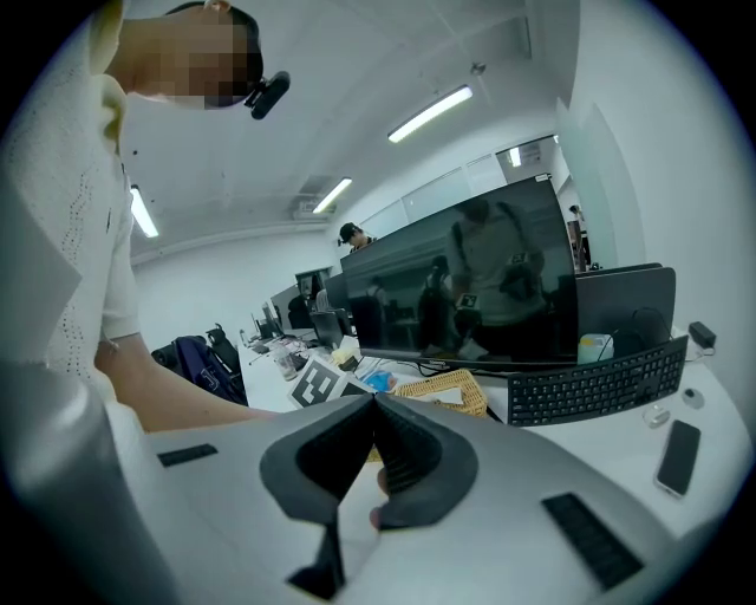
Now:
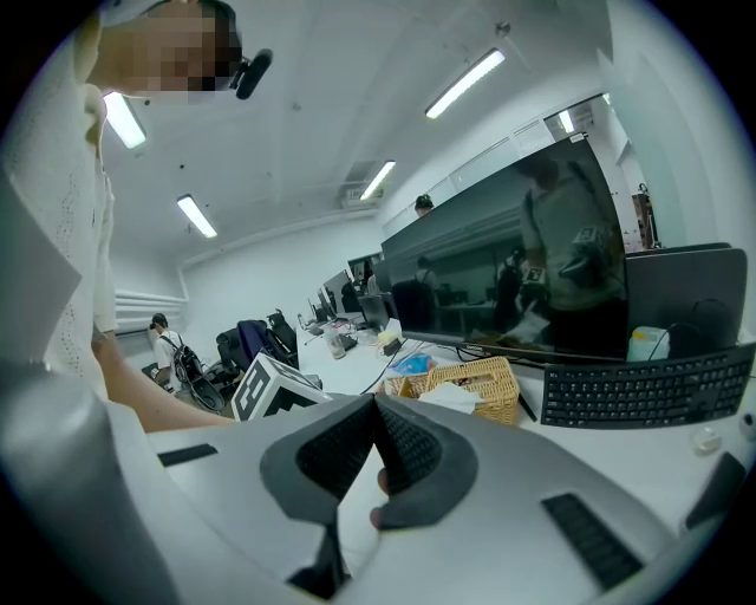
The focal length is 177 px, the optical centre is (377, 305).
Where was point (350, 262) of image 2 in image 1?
[297, 276]
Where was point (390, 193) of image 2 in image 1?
[342, 209]
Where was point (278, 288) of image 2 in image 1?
[219, 300]
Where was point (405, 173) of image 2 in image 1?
[360, 191]
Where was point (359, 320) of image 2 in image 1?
[309, 337]
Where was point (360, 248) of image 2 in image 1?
[308, 262]
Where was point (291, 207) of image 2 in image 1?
[240, 213]
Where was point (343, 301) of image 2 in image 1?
[289, 317]
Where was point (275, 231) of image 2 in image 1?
[221, 236]
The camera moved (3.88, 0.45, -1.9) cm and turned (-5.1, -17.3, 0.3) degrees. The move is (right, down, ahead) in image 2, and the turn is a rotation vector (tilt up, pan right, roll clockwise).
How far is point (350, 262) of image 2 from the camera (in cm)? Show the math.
Same point in image 1: (297, 276)
Lens distortion: small
With the camera's turn undone = (297, 276) rotated by (5.1, 17.3, -0.3) degrees = (354, 263)
Shift in x = 354 - 350 = 4 px, too small to triangulate
Estimated depth ≈ 429.4 cm
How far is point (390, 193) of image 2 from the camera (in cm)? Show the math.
Same point in image 1: (342, 209)
Lens distortion: too large to triangulate
Estimated depth ≈ 365.6 cm
